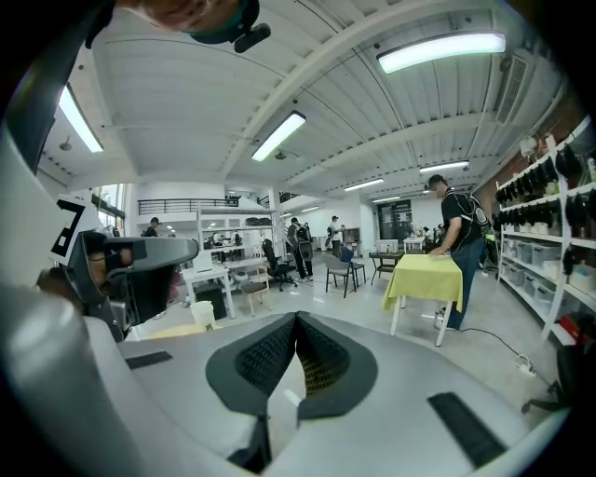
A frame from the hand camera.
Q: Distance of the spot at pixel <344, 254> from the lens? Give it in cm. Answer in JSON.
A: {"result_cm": 297.9}
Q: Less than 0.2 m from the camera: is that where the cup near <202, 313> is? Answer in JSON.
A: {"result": false}
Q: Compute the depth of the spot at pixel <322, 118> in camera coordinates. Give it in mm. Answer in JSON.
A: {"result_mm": 1702}
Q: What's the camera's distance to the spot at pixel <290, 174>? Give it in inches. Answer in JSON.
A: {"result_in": 146.4}
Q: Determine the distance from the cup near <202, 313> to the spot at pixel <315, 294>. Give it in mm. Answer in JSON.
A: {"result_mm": 2317}
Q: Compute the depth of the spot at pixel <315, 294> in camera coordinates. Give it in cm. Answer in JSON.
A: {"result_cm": 254.4}
